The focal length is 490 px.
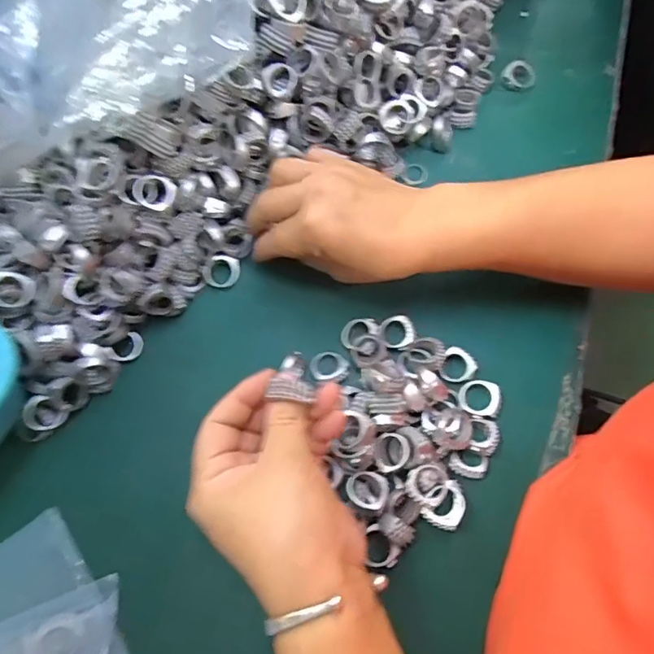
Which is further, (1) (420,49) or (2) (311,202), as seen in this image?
(1) (420,49)

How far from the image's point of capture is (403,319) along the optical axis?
338 mm

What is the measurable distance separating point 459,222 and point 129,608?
301 millimetres

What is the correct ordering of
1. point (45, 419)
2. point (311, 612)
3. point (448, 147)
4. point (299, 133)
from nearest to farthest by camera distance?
point (311, 612) → point (45, 419) → point (299, 133) → point (448, 147)

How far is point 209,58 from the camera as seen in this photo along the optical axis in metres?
0.32

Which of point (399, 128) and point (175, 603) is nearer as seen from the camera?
point (175, 603)

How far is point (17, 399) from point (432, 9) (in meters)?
0.42

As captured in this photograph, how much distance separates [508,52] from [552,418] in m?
0.32

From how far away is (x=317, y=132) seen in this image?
14.21 inches

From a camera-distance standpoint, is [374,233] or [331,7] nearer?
[374,233]

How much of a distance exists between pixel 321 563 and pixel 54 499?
19.9 cm

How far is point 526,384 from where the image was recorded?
0.34 m

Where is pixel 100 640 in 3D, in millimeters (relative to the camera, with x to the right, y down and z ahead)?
(-130, 180, 280)

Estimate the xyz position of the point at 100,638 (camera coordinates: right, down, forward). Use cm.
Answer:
(-13.0, 17.9, 28.0)

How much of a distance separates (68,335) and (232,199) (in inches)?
5.70

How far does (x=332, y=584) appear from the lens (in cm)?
20.8

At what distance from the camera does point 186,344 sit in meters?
0.35

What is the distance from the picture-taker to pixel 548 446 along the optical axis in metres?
0.32

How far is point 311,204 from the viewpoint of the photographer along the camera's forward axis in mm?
290

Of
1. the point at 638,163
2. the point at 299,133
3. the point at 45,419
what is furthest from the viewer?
the point at 299,133

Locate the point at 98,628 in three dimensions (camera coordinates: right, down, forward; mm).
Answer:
(-132, 174, 282)

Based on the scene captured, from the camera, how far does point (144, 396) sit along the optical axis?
1.095 feet
